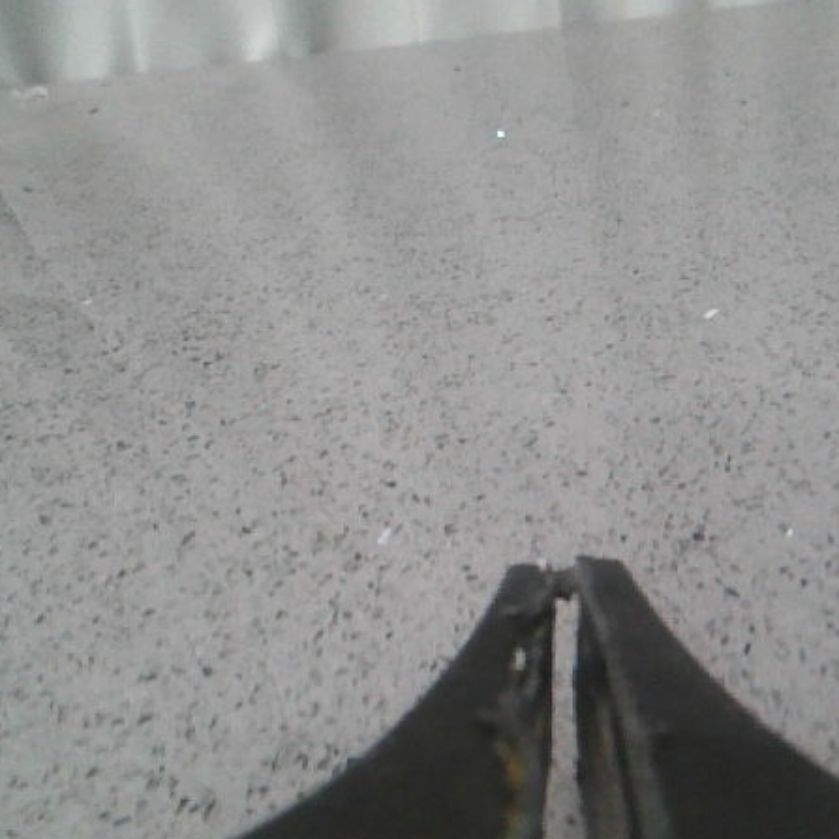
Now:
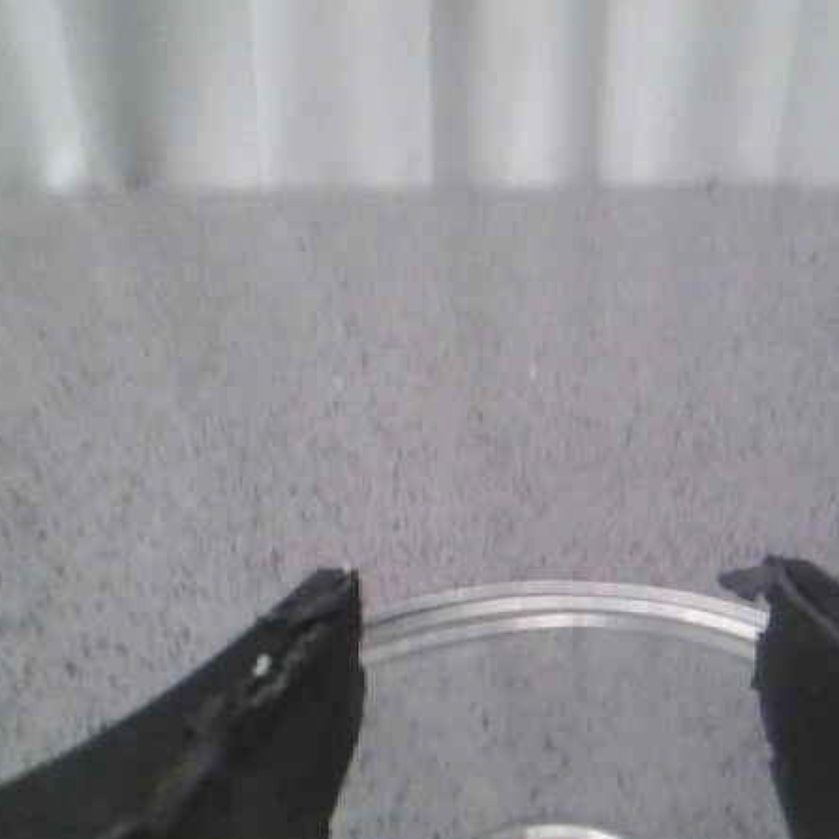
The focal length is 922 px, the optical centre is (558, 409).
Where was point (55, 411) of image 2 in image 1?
[289, 167]
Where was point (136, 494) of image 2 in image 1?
[359, 197]
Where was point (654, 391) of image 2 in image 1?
[760, 114]
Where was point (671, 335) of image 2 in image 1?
[774, 84]
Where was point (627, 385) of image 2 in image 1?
[737, 114]
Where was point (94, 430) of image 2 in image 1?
[320, 173]
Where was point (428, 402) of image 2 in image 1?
[572, 137]
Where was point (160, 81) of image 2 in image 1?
out of view
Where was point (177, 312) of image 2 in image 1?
[366, 113]
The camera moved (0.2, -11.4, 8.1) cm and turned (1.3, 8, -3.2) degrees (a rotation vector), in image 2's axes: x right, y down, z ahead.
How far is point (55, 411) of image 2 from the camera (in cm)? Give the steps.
Same point in image 1: (289, 167)
Lens distortion: small
With the camera's turn undone = (289, 167) rotated by (-1.3, -8, 3.2) degrees = (159, 158)
Parallax in y = 158 - 411 = -253 px
Pixels from centre = 158 - 409 = -251 px
Depth = (focal length * move down - pixels from centre * move ahead) / parallax = (922 * (-11.4) - (-251) * 8.1) / (-253) = (-10510.8 - (-2033.1)) / (-253) = -8477.7 / (-253) = 33.5 cm
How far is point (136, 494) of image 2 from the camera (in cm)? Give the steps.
Same point in image 1: (359, 197)
Lens distortion: small
With the camera's turn undone = (359, 197) rotated by (-1.3, -8, 3.2) degrees = (233, 196)
Parallax in y = 196 - 494 = -298 px
Pixels from centre = 196 - 409 = -213 px
Depth = (focal length * move down - pixels from centre * move ahead) / parallax = (922 * (-11.4) - (-213) * 8.1) / (-298) = (-10510.8 - (-1725.3)) / (-298) = -8785.5 / (-298) = 29.5 cm
